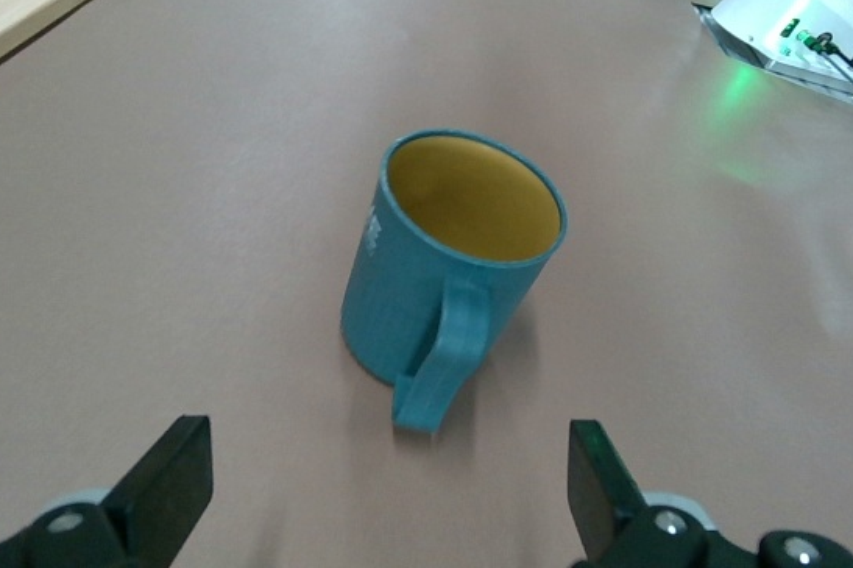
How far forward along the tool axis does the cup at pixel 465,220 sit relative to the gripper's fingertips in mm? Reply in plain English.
About 132 millimetres.
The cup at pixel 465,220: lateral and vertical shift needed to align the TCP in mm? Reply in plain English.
Roughly 27 millimetres right and 41 millimetres up.
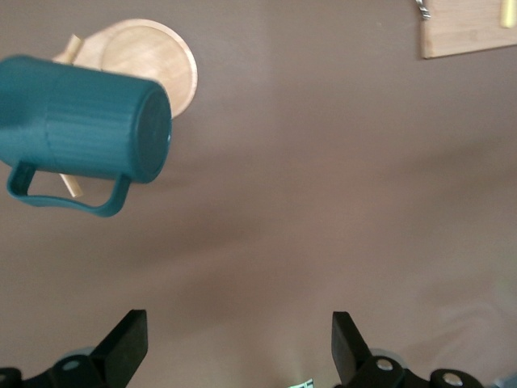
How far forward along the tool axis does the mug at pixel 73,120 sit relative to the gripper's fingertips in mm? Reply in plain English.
About 40 millimetres.
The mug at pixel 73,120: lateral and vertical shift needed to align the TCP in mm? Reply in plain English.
Roughly 108 millimetres left and 107 millimetres up.
